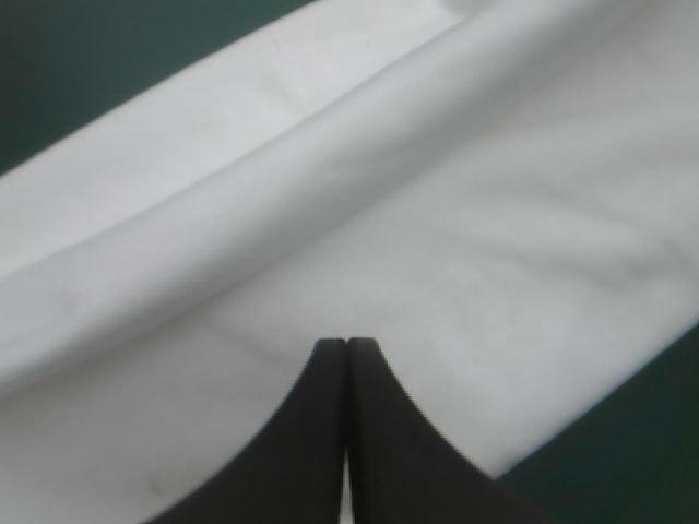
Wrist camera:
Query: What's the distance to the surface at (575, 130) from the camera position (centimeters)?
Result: From where the picture was taken, the surface at (575, 130) is about 18.0 centimeters away.
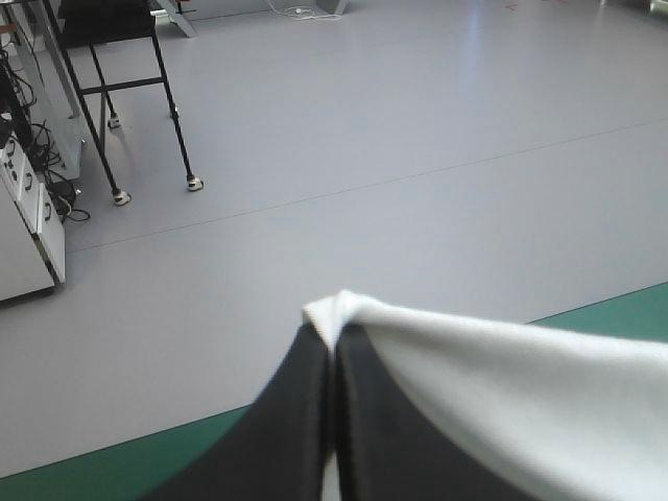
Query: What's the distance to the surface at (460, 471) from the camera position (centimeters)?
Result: From where the picture was taken, the surface at (460, 471) is about 6.5 centimeters away.
